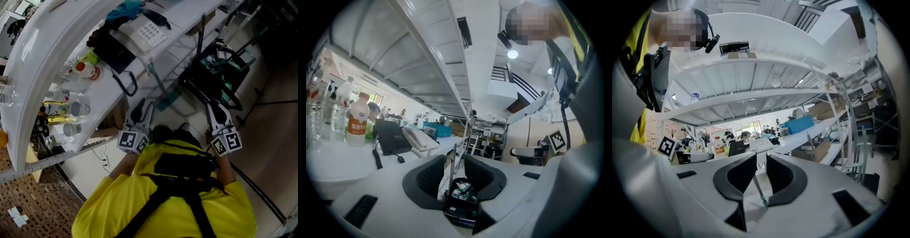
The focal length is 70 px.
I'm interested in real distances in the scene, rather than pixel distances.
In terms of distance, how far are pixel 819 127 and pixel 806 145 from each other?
276mm

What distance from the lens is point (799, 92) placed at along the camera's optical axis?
593mm

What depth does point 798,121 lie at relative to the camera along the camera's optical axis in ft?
2.485

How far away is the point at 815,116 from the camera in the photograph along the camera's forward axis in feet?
3.478

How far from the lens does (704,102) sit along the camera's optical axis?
37.6cm

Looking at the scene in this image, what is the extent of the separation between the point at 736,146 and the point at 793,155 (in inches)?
28.13

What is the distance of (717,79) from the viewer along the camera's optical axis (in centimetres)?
69.0

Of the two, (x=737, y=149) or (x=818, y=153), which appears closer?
(x=737, y=149)

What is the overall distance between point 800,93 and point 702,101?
810 millimetres

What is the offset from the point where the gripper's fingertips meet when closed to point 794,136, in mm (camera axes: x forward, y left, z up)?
(472, -309, -117)

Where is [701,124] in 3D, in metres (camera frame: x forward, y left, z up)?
(0.831, 0.857, -0.101)

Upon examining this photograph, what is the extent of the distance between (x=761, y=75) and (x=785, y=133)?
0.798m

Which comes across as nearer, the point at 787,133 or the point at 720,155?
the point at 720,155

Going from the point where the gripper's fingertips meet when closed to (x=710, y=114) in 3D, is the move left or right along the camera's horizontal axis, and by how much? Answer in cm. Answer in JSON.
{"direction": "left", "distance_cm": 49.0}

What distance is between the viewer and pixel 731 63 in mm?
527

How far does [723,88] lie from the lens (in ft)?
2.950

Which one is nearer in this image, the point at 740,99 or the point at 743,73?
the point at 740,99

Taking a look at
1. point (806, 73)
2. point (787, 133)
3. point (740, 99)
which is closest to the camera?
point (740, 99)

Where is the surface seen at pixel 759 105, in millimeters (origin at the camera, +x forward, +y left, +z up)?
(801, 22, 140)

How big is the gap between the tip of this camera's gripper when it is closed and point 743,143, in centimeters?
47.9

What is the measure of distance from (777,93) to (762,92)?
0.118m

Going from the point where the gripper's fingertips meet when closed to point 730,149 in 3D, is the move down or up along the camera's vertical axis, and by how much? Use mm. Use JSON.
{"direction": "down", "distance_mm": 182}

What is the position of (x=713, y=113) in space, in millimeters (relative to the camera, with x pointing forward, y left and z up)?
(591, 450, 44)

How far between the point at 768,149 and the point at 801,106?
4.162 ft

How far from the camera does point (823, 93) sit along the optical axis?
75.5cm

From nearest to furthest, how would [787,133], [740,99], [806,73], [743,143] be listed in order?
[740,99], [743,143], [787,133], [806,73]

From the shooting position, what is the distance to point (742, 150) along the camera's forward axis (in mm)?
449
